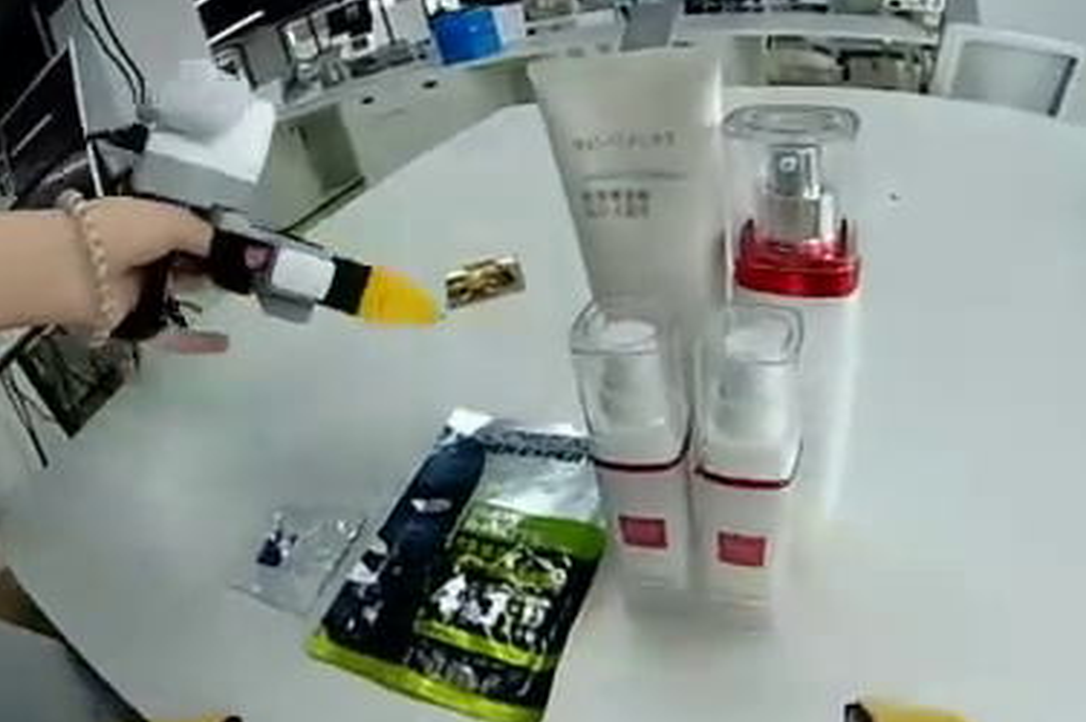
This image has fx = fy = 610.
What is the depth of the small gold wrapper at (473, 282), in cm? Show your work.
True size ~ 6.4 cm
Endpoints: (446, 290), (521, 269)
Size in pixels = sqrt((521 - 446)**2 + (290 - 269)**2) = 78 px
Distance = focal length * true size / size in pixels = 610 * 6.4 / 78 = 50.1 cm
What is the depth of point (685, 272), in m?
0.178
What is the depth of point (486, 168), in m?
0.756
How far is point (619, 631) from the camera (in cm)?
22.5
